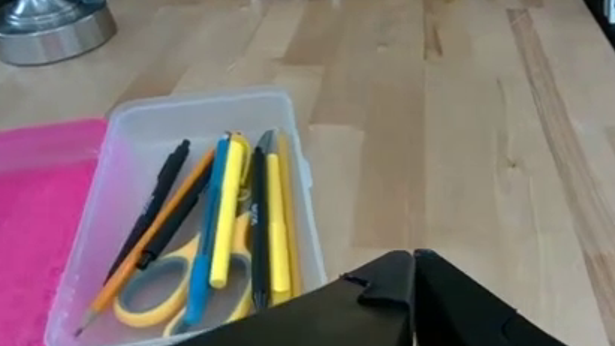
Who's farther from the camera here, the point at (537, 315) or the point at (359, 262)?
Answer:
Comparing the point at (359, 262) and the point at (537, 315), the more distant object is the point at (359, 262).
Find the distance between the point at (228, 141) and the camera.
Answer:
By my estimate, the point at (228, 141) is 35.5 cm from the camera.
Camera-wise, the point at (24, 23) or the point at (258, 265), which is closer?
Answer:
Between the point at (24, 23) and the point at (258, 265), the lens is nearest to the point at (258, 265).
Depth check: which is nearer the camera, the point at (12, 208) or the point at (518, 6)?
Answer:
Comparing the point at (12, 208) and the point at (518, 6), the smaller distance from the camera belongs to the point at (12, 208).
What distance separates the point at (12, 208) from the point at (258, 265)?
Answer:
Between the point at (12, 208) and the point at (258, 265), the distance is 19.8 cm.
